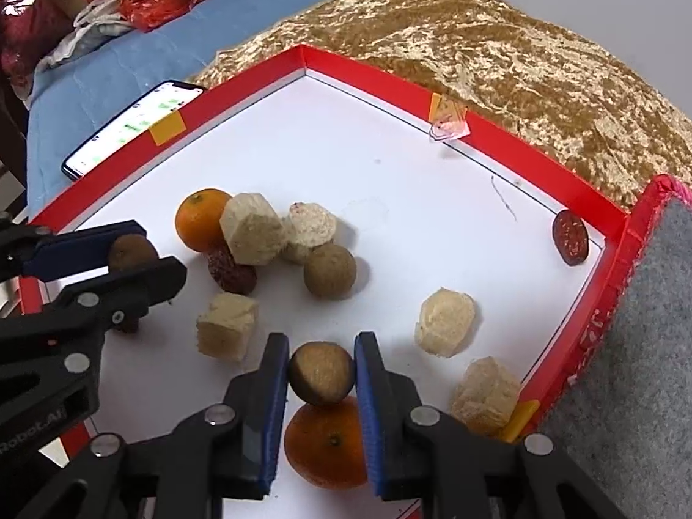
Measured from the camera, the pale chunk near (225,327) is 5.0 inches away.
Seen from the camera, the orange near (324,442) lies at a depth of 3.9 inches.
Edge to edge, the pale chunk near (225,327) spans 0.8 inches.
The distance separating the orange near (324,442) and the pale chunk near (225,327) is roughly 2.1 inches.
